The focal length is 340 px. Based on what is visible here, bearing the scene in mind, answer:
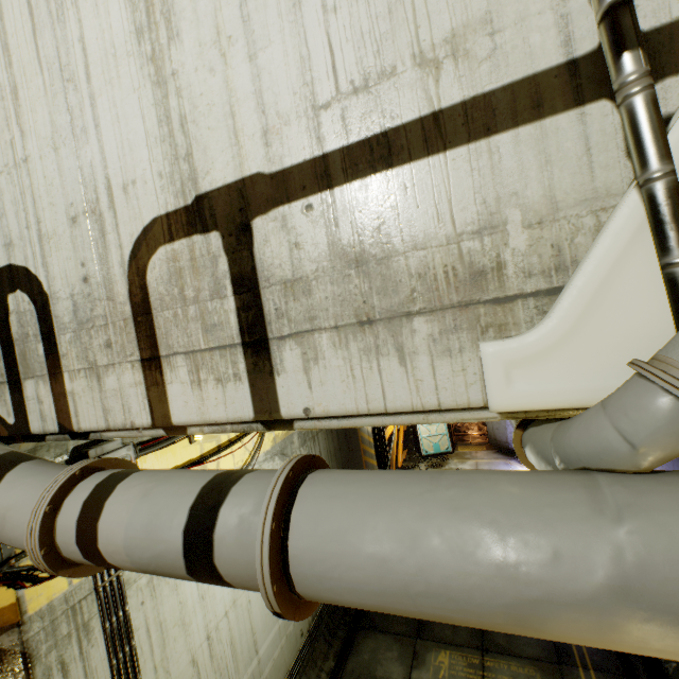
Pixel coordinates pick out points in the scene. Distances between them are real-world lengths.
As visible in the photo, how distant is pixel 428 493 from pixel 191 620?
5.89 metres

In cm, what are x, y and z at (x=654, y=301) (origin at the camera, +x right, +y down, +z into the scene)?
(113, -14, 122)

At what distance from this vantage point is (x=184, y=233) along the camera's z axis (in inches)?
82.0

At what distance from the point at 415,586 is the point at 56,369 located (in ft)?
9.69

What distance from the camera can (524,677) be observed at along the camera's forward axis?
7.02m

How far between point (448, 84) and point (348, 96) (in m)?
0.47

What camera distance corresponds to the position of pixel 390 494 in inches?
50.3

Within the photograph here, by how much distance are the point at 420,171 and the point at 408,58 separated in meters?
0.50

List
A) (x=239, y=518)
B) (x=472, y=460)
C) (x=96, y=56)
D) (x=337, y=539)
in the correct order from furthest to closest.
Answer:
(x=472, y=460), (x=96, y=56), (x=239, y=518), (x=337, y=539)

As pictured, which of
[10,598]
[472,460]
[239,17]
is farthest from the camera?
[472,460]

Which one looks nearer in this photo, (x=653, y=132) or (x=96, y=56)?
(x=653, y=132)

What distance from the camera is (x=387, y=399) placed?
1708mm

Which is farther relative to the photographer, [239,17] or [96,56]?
[96,56]

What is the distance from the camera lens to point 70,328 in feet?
8.36

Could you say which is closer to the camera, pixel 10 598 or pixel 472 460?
pixel 10 598

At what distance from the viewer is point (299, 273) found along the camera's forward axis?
1.82 meters

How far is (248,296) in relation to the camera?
76.9 inches

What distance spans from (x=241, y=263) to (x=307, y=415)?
94 cm

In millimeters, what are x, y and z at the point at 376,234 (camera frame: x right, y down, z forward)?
(179, -510, 1657)

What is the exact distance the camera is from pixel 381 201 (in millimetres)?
1634

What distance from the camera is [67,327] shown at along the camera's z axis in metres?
2.56

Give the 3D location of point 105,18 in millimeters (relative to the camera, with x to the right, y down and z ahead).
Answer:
(-1488, -2042, 2160)

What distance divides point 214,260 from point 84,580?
432 centimetres
